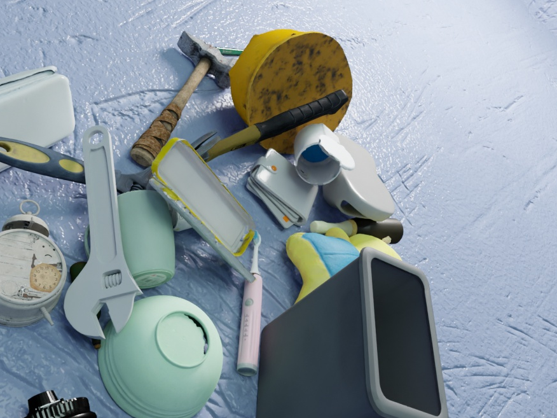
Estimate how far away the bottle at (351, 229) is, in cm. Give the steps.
Edge pixels: (310, 230), (403, 230)
True size across the view: about 15.5 cm
Apparent size = 403 - 310 = 93 px
Focal length: about 580 px
Depth = focal length * true size / apparent size = 580 * 15.5 / 93 = 96.7 cm
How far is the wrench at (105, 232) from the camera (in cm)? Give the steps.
Edge pixels: (106, 128), (82, 334)
True size across the view: about 24.6 cm
Apparent size = sqrt((106 - 82)^2 + (334 - 128)^2) = 207 px
Depth = focal length * true size / apparent size = 580 * 24.6 / 207 = 68.9 cm
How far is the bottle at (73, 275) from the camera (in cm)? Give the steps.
Edge pixels: (74, 263), (100, 346)
True size across the view: about 10.1 cm
Apparent size = sqrt((100 - 74)^2 + (346 - 263)^2) = 87 px
Depth = focal length * true size / apparent size = 580 * 10.1 / 87 = 67.3 cm
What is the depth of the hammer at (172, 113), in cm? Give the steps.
Edge pixels: (200, 40), (145, 168)
True size across the view: about 22.5 cm
Apparent size = sqrt((200 - 145)^2 + (168 - 40)^2) = 139 px
Depth = focal length * true size / apparent size = 580 * 22.5 / 139 = 93.9 cm
